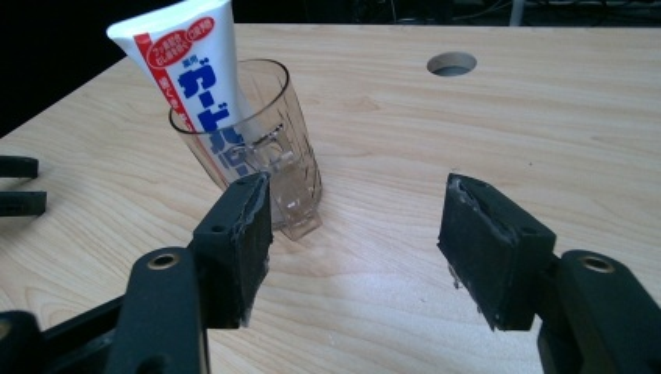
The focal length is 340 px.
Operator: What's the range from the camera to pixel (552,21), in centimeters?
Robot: Around 159 cm
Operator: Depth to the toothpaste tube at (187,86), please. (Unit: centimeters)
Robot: Around 17 cm
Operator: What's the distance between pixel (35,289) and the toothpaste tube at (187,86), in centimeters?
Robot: Around 23 cm
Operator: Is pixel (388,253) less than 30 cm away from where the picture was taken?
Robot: Yes
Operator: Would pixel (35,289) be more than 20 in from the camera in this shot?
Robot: No
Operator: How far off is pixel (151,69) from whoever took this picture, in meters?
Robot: Around 0.17 m
